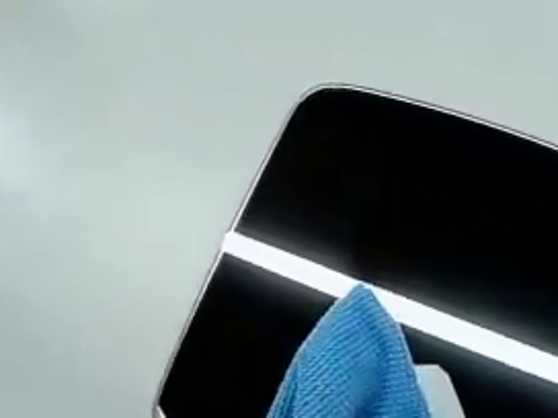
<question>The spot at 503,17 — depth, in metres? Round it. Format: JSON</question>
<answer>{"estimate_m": 0.19}</answer>
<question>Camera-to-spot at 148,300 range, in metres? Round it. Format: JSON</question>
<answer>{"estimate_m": 0.17}</answer>
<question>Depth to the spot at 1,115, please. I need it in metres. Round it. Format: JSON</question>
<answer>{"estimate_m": 0.27}</answer>
